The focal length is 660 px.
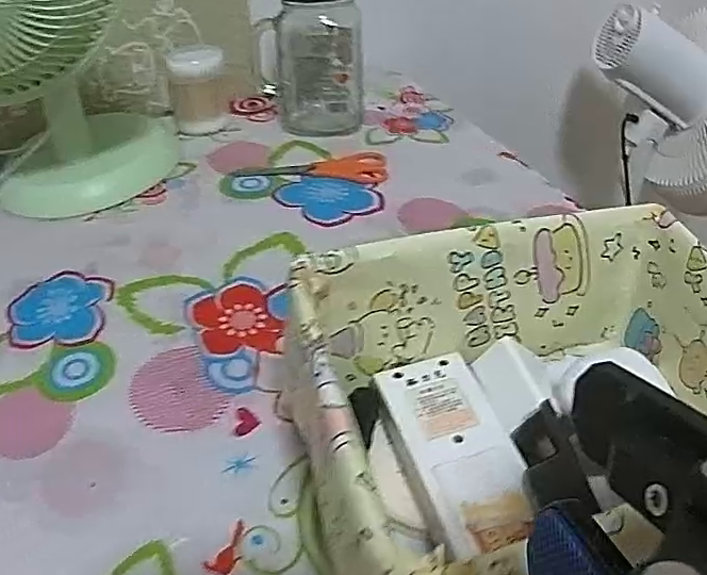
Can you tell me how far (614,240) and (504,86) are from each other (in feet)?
1.845

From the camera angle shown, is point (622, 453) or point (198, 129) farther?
point (198, 129)

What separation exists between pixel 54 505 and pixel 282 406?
0.127 meters

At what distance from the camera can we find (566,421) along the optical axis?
0.847 ft

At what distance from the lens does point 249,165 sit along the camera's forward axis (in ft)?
1.794

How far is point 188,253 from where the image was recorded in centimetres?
44.6

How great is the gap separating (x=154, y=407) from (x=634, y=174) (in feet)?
2.238

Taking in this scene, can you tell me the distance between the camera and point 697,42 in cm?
73.0

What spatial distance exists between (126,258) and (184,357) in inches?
4.71

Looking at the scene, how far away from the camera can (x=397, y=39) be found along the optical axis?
0.719 meters

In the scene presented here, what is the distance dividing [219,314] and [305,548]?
0.556ft

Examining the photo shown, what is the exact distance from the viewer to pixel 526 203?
497mm

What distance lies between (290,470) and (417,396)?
0.234ft

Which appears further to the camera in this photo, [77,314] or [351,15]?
[351,15]

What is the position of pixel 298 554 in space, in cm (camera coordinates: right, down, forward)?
(-2.1, 11.6, 26.7)

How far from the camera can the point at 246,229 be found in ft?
1.540

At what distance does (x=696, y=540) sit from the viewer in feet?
0.233

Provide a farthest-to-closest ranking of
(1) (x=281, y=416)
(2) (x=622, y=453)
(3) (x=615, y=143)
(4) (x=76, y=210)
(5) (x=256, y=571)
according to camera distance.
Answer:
(3) (x=615, y=143) > (4) (x=76, y=210) > (1) (x=281, y=416) > (5) (x=256, y=571) > (2) (x=622, y=453)

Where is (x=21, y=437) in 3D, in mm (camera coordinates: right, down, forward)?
(-177, 81, 313)

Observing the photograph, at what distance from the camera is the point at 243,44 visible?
0.648 meters

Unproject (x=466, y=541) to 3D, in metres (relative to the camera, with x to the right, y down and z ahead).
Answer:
(0.045, 0.094, 0.231)

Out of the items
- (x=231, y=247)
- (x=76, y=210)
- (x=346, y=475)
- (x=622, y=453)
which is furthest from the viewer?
(x=76, y=210)
